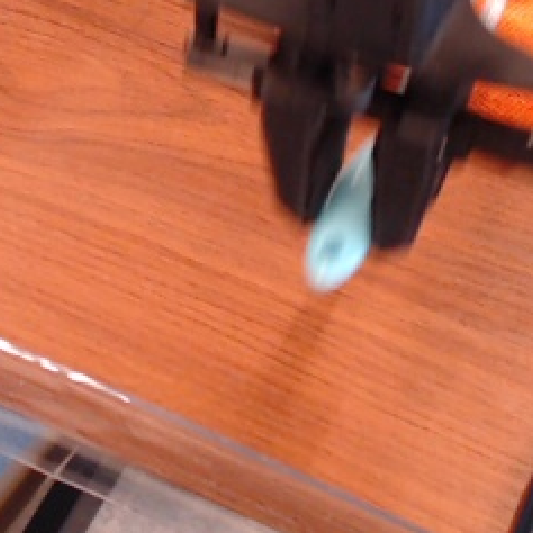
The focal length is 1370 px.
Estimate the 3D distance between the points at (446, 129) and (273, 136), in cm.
4.8
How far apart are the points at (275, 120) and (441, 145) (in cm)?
4.5
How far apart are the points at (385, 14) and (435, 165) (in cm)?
4.3
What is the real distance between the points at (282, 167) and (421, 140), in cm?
4.5
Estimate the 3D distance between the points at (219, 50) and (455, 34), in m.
0.063
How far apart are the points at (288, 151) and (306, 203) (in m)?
0.020
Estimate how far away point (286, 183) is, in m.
0.367
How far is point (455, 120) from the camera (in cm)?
33.5
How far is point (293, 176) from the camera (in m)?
0.364
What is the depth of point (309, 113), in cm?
34.6
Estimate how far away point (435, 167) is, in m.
0.339
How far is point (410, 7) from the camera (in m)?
0.315
